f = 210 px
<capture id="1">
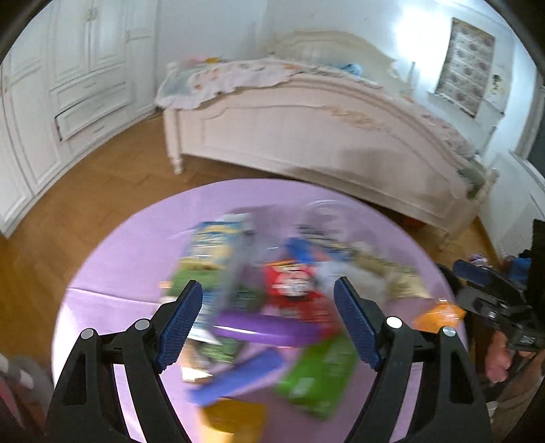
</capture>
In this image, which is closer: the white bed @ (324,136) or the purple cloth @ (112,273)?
The purple cloth.
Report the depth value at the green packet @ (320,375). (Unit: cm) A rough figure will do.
Around 16cm.
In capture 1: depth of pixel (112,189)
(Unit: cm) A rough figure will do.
Around 109cm.
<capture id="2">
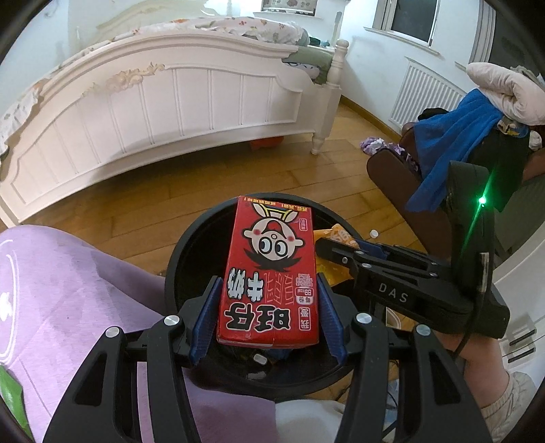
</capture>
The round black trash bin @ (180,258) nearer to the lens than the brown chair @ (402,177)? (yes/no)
Yes.
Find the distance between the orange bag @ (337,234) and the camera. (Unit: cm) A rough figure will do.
Around 20cm.
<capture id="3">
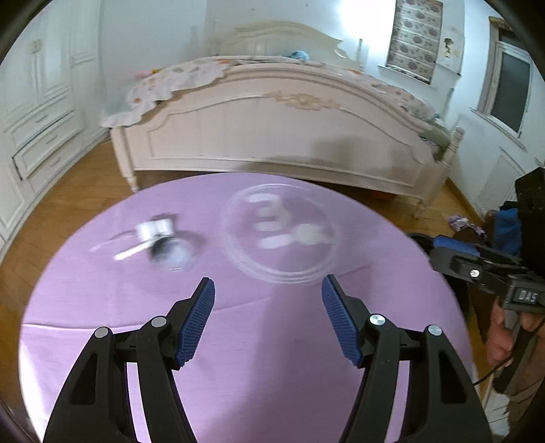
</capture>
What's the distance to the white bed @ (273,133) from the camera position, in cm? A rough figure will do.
Around 91cm.
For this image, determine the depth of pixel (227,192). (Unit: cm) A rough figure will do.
Around 29cm.
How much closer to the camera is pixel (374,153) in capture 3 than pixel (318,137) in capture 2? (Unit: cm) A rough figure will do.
16cm.
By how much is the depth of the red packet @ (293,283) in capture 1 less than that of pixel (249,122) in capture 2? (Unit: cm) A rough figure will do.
69cm.
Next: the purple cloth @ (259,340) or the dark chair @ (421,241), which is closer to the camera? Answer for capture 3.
The purple cloth.
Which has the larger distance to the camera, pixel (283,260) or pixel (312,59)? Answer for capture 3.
Pixel (312,59).
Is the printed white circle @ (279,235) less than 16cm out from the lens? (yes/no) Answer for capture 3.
No.
